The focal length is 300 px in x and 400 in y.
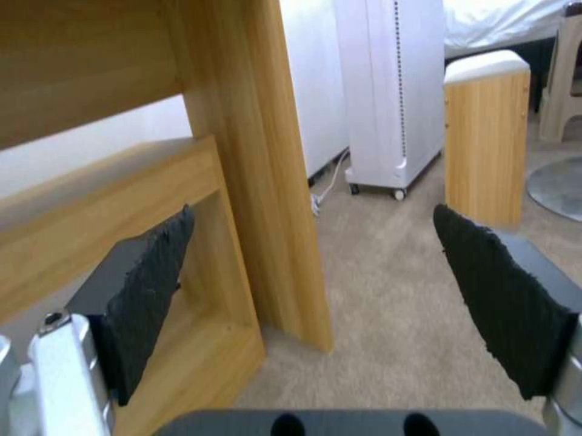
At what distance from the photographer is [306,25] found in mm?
1608

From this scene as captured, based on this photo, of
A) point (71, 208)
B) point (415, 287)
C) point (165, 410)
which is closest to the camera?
point (71, 208)

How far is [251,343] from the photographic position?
779mm

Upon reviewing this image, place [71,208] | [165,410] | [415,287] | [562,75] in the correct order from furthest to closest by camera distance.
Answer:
[562,75] > [415,287] > [165,410] > [71,208]

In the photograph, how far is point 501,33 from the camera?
175.6 cm

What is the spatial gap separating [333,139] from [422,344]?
129.9 centimetres

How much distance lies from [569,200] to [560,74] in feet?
2.08

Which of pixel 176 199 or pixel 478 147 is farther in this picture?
pixel 478 147

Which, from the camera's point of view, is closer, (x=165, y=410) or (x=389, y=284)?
(x=165, y=410)

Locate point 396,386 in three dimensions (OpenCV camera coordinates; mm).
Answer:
(239, 298, 658)

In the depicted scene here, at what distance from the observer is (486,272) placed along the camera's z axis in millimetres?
93

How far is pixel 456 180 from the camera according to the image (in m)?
1.04

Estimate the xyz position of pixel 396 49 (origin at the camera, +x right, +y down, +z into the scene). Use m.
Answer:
(0.407, -0.467, 1.131)

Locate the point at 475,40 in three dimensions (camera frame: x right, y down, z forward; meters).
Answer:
(1.166, -0.807, 1.847)

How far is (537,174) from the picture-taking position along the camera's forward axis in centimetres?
117.8

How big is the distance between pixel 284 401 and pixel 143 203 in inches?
18.27

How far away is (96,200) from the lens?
490 mm

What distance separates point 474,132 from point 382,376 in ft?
2.25

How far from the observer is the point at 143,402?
670 millimetres

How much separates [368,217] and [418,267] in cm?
36.9

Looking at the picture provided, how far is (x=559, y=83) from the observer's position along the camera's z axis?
134.5 centimetres

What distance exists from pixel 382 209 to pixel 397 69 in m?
0.44

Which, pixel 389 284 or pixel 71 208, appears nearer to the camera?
pixel 71 208
